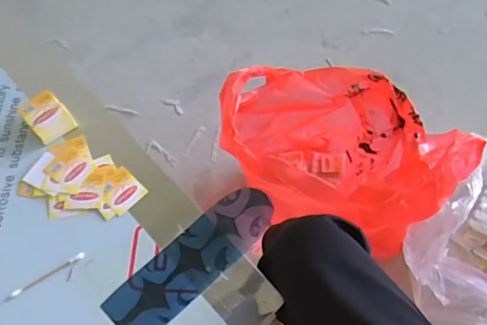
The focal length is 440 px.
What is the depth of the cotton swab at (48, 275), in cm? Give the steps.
Opposite edges: (4, 301), (84, 254)
True size ≈ 9.1 cm
Size in the image = sqrt((84 - 4)^2 + (301 - 254)^2) = 93 px
Depth = focal length * true size / size in the image = 440 * 9.1 / 93 = 43.1 cm
